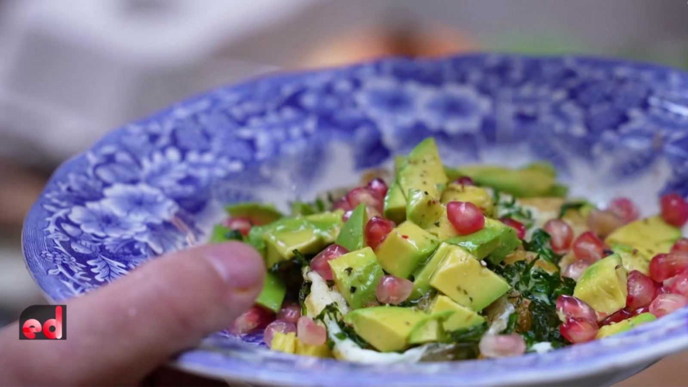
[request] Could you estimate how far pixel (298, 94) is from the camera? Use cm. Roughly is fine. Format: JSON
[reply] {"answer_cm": 38}
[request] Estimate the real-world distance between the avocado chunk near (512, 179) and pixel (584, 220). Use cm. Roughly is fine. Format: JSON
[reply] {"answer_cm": 3}
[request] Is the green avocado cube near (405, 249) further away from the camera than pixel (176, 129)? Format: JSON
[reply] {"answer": false}
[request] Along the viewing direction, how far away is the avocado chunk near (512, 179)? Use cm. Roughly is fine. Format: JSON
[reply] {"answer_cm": 33}
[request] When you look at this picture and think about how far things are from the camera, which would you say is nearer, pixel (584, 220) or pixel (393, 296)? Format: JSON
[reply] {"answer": "pixel (393, 296)"}
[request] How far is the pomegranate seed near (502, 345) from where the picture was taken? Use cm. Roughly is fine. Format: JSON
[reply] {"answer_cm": 23}
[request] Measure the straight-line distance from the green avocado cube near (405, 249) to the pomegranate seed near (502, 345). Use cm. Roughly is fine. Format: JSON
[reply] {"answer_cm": 4}
